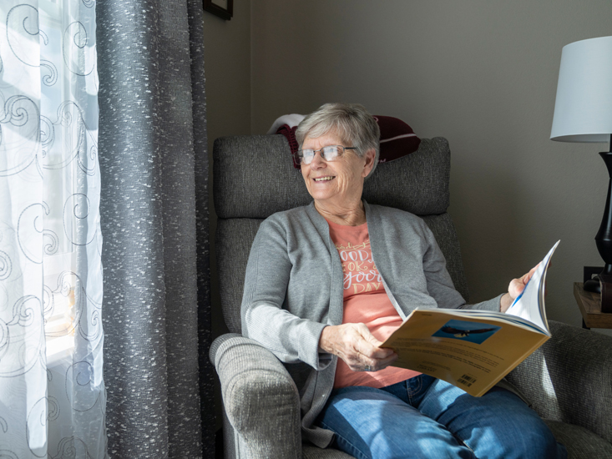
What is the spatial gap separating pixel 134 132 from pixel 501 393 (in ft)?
3.30

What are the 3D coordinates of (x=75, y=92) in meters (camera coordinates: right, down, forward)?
(-0.47, -0.28, 0.99)

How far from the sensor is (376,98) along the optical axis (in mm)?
2138

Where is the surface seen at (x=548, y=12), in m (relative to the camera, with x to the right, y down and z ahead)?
(0.93, -0.83, 1.90)

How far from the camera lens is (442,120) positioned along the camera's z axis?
6.79ft

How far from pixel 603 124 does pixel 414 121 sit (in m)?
0.83

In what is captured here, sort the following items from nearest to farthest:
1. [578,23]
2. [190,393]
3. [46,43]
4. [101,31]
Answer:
[46,43]
[101,31]
[190,393]
[578,23]

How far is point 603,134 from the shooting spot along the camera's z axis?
161cm

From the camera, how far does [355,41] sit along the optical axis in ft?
6.99

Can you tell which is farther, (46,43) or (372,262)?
(372,262)

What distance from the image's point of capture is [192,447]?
4.29 ft

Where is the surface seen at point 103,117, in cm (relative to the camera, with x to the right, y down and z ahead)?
(-46, -26, 110)

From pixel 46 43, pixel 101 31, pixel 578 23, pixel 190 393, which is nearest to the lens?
pixel 46 43

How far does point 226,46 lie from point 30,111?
1231 millimetres

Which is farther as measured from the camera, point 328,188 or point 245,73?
point 245,73

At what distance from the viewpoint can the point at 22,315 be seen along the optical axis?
860 mm

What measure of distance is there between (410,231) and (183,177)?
67cm

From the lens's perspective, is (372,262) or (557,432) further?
(372,262)

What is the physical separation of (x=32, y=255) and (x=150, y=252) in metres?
0.28

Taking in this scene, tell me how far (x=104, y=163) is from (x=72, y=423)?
569mm

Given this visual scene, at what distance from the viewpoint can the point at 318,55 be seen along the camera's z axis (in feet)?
7.16

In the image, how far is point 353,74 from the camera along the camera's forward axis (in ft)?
7.06

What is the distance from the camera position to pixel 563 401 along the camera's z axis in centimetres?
116
